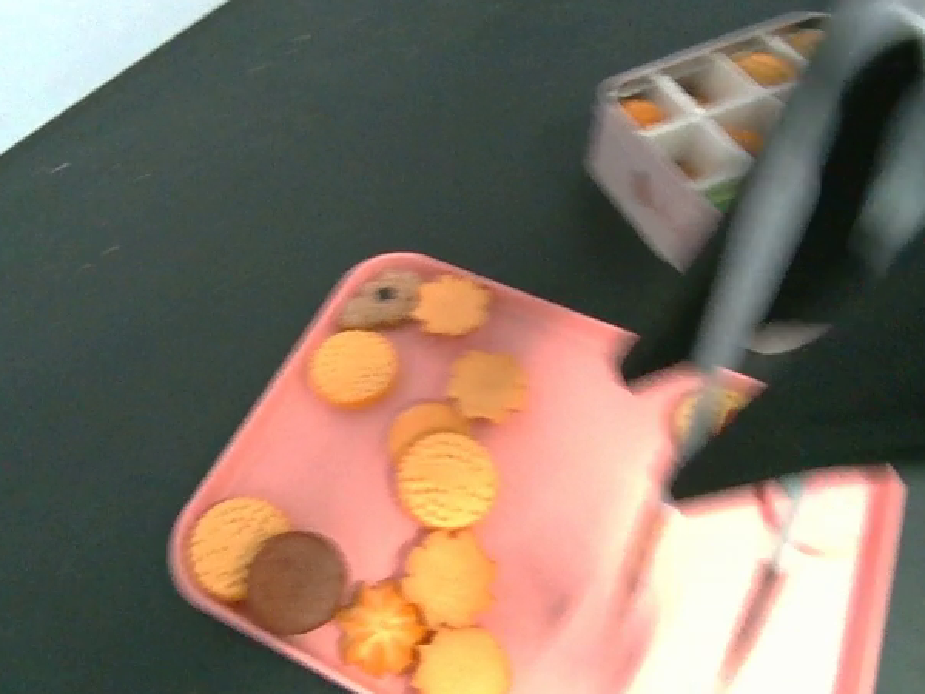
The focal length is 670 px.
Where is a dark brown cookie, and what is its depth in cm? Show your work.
Pixel: (299, 568)
Endpoints: (292, 634), (301, 531)
Size in the image = √((301 − 292)² + (634 − 531)²) = 103 px
Physical size ≈ 4.3 cm
Depth = focal length × physical size ÷ size in the image = 670 × 4.3 ÷ 103 = 28.0 cm
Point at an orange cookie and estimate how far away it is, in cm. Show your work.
Pixel: (444, 468)
Endpoints: (396, 480), (497, 480)
Size in the image = 497 − 396 = 101 px
Physical size ≈ 4.8 cm
Depth = focal length × physical size ÷ size in the image = 670 × 4.8 ÷ 101 = 31.8 cm
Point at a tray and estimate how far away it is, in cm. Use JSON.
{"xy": [580, 449], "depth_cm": 34.1}
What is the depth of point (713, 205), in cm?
35.4
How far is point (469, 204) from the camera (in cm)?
43.2
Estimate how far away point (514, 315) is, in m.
0.382
